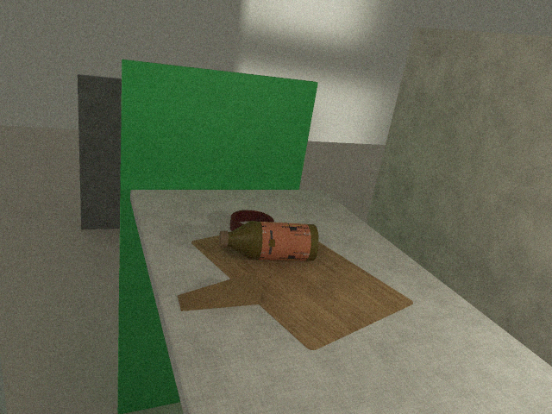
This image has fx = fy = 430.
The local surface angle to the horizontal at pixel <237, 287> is 16 deg.
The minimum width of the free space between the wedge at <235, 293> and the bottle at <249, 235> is 2.9 in.
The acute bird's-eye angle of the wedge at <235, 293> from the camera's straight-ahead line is 67 deg.
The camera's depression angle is 22 deg.
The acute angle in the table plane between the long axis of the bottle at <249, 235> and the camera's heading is 75 deg.
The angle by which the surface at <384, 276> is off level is 0 deg.
